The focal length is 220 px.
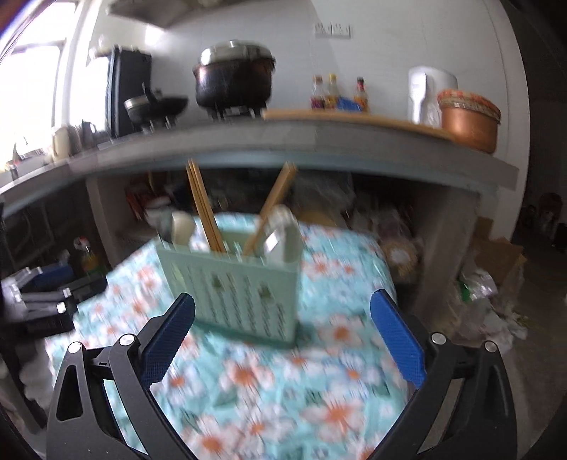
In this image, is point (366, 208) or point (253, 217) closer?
point (253, 217)

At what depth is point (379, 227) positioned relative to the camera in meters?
0.717

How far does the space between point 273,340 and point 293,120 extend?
0.418 metres

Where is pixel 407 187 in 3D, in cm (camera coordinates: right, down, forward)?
(52.5, -19.4, 78.2)

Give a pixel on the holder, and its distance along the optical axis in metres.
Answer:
(241, 289), 0.231 metres

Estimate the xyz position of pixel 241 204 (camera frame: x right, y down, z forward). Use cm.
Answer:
(-16.3, -12.1, 88.6)

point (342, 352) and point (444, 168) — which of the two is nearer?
point (342, 352)

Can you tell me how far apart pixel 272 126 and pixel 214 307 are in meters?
0.382

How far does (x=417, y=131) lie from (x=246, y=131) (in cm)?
38.0

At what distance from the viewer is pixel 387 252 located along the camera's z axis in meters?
0.614

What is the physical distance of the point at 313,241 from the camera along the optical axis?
46.6 centimetres

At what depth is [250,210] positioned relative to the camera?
0.843 meters

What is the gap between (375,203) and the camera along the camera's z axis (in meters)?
0.820

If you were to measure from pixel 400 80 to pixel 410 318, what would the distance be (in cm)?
110.2

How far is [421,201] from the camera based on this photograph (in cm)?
63.9

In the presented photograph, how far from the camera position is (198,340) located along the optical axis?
0.262 metres

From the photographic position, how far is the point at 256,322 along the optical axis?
0.830 ft

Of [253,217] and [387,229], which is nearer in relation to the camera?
[253,217]
